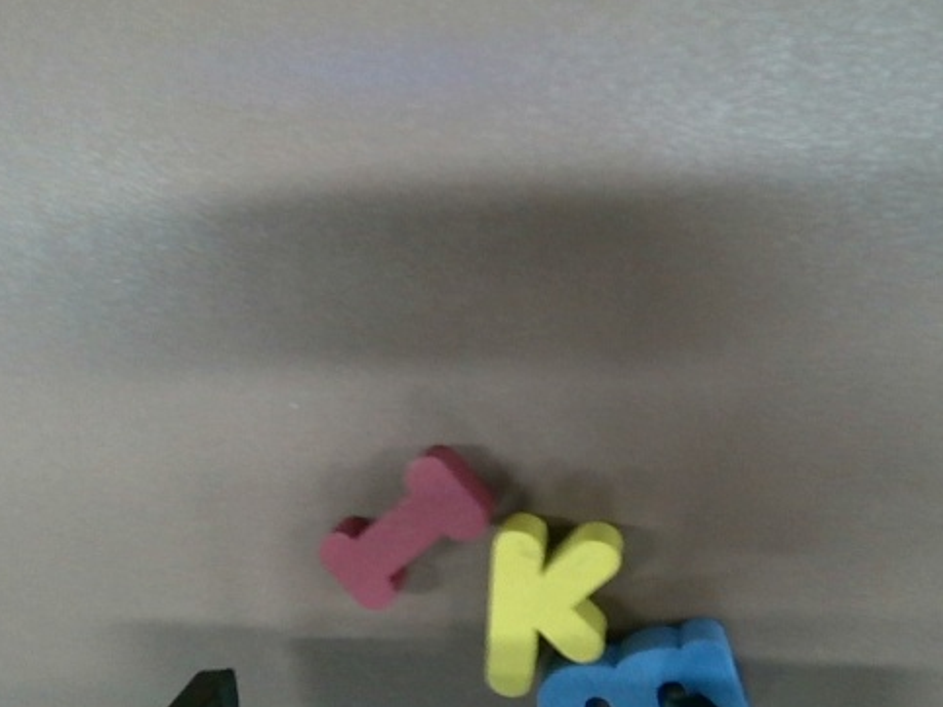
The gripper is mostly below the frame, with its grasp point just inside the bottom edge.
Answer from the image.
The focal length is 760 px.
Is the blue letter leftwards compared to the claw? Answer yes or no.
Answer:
no
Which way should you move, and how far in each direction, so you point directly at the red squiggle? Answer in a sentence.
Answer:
The move is 0.8 centimetres to the left and 4.1 centimetres up.
